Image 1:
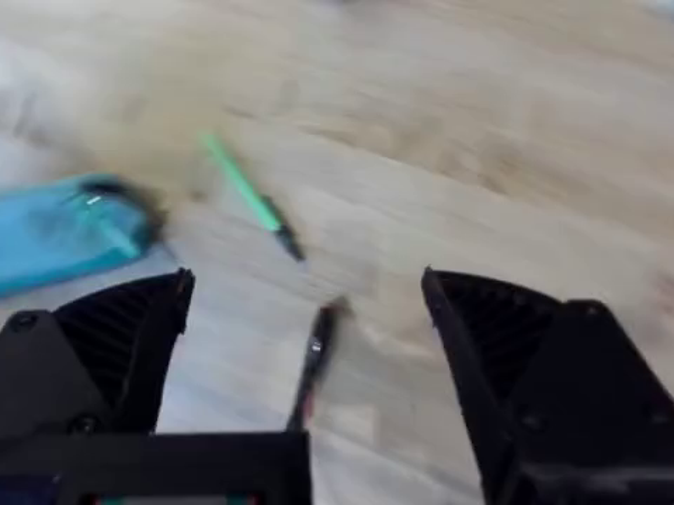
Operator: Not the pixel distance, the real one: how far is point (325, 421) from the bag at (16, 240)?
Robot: The straight-line distance between point (325, 421) and the bag at (16, 240) is 282 mm.
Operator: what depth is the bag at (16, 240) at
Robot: The distance from the camera to the bag at (16, 240) comes out to 384 mm.
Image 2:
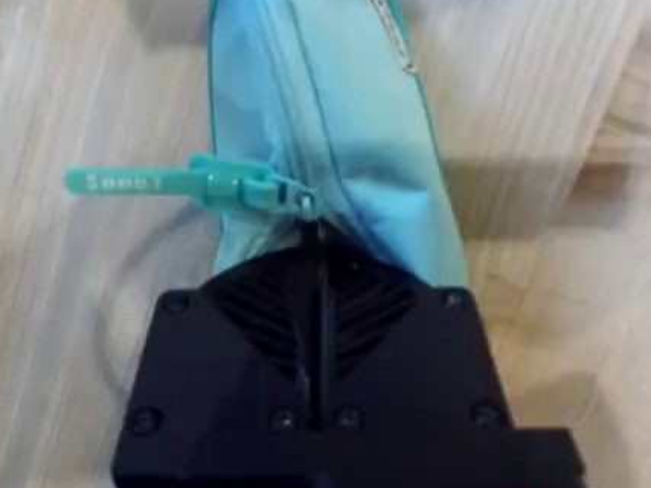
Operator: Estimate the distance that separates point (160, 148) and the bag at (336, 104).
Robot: The segment joining point (160, 148) and the bag at (336, 104) has a length of 112 mm.
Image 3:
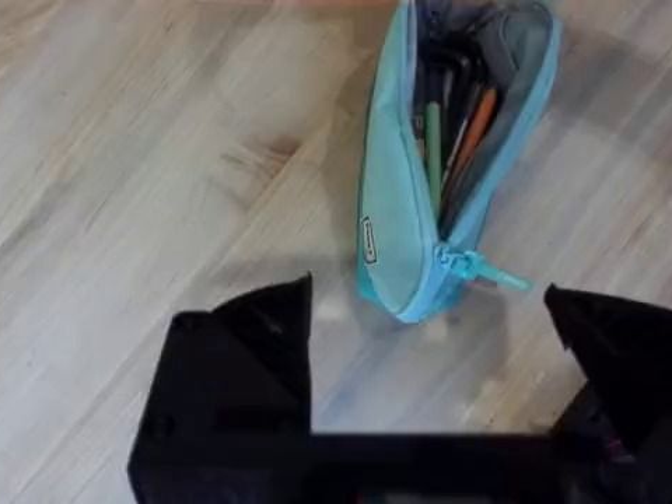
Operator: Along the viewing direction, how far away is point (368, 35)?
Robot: The range from the camera to point (368, 35) is 420 mm.
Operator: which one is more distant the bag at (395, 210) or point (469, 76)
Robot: Between the bag at (395, 210) and point (469, 76), the object deeper in the scene is point (469, 76).
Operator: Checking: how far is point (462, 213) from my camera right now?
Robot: The distance from the camera to point (462, 213) comes out to 325 mm.
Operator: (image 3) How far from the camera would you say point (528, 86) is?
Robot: The z-distance from the camera to point (528, 86) is 341 mm.
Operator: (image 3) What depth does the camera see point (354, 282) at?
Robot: Relative to the camera, point (354, 282) sits at a depth of 404 mm.
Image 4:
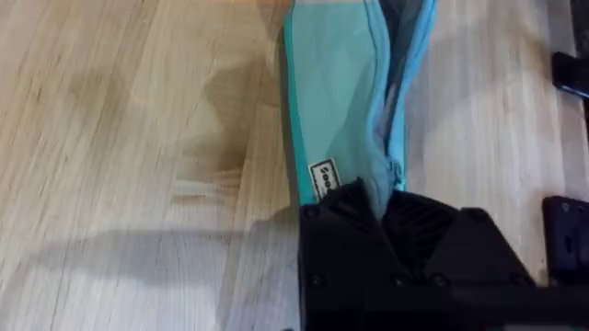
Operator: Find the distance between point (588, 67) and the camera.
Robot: Along the camera's viewing axis, point (588, 67) is 375 mm out.
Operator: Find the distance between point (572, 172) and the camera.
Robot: The scene depth at point (572, 172) is 349 mm.
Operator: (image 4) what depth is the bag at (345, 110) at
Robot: The bag at (345, 110) is at a depth of 204 mm.
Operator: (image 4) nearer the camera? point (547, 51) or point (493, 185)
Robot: Of point (547, 51) and point (493, 185), the lower depth value goes to point (493, 185).
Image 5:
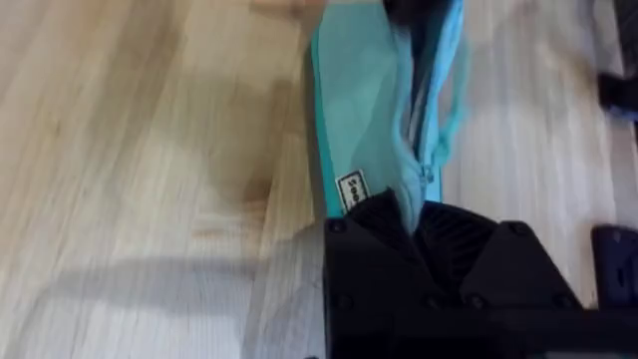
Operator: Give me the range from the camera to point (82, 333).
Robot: Along the camera's viewing axis, point (82, 333) is 214 mm out.
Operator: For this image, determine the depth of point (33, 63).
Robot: The camera is separated from point (33, 63) by 255 mm.
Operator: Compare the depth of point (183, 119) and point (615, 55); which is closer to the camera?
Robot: Comparing point (183, 119) and point (615, 55), the smaller distance from the camera belongs to point (183, 119).
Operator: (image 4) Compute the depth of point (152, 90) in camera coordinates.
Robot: Point (152, 90) is at a depth of 255 mm.
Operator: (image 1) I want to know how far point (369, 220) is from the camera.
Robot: The z-distance from the camera to point (369, 220) is 434 mm.
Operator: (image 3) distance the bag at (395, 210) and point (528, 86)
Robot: The real-world distance between the bag at (395, 210) and point (528, 86) is approximately 120 mm.
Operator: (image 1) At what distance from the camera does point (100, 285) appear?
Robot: Point (100, 285) appears at a camera distance of 456 mm.
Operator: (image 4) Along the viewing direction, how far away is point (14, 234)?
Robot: The distance between the lens and point (14, 234) is 209 mm.
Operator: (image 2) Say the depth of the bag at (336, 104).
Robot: The z-distance from the camera to the bag at (336, 104) is 177 mm.
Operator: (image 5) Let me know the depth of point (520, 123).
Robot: The camera sees point (520, 123) at a depth of 347 mm.
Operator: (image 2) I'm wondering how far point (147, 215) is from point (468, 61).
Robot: Taking depth into account, point (468, 61) and point (147, 215) are 160 mm apart.
